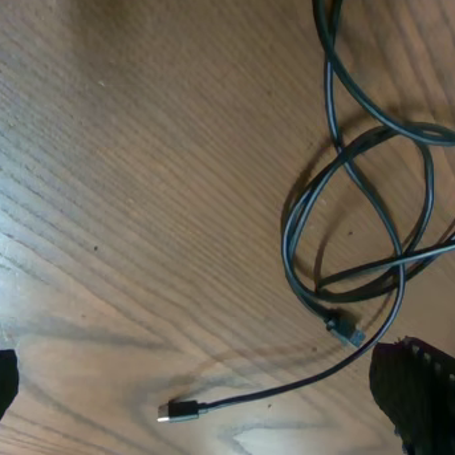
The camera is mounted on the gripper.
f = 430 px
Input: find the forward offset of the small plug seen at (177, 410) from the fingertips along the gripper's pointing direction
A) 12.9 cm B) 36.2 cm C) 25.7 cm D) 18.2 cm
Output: A
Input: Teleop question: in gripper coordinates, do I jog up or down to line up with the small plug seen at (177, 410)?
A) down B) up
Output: A
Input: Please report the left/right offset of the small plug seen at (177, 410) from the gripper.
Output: 1.0 cm left
